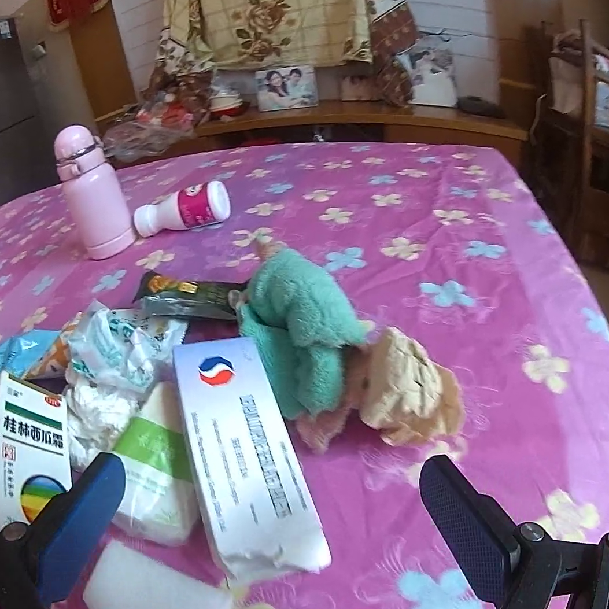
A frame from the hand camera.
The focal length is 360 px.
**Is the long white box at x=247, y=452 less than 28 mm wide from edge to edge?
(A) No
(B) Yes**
A

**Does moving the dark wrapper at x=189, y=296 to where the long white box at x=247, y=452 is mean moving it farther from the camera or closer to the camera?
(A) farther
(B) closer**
B

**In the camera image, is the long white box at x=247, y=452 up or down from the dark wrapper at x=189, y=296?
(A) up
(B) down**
B

